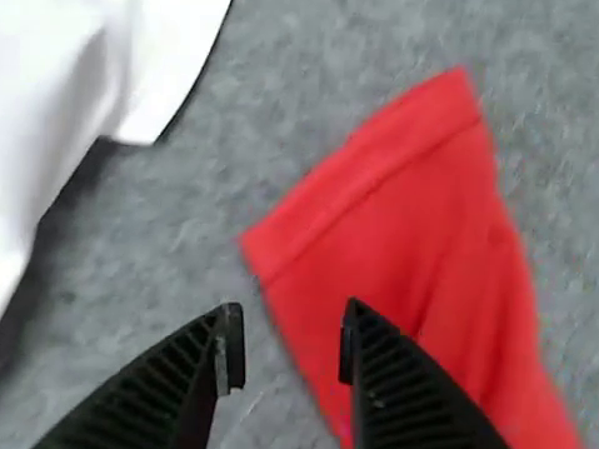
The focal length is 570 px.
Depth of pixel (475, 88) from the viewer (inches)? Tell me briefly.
Pixel (475, 88) has a depth from the camera of 8.4 inches.
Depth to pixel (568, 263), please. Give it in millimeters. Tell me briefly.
From where the picture was taken, pixel (568, 263) is about 227 millimeters away.
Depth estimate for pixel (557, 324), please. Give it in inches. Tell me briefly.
Pixel (557, 324) lies at roughly 8.9 inches from the camera.
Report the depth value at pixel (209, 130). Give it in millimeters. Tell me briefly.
The distance between the lens and pixel (209, 130) is 187 millimeters.
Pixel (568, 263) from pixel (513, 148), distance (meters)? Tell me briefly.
The distance separating pixel (568, 263) and pixel (513, 148) is roughly 0.050 meters.
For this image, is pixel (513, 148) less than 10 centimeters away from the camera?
No
